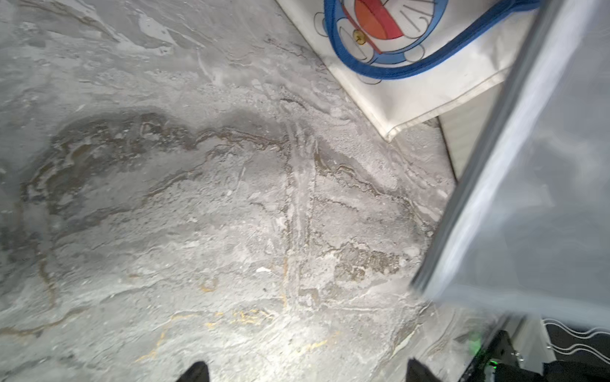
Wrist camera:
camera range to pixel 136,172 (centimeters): 19.9
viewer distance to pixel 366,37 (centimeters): 26.5
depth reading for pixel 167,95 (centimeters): 21.3
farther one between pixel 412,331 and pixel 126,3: pixel 412,331
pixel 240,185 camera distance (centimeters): 24.3
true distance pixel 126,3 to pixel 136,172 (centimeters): 13.1
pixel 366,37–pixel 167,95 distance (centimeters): 21.2
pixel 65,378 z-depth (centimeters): 17.5
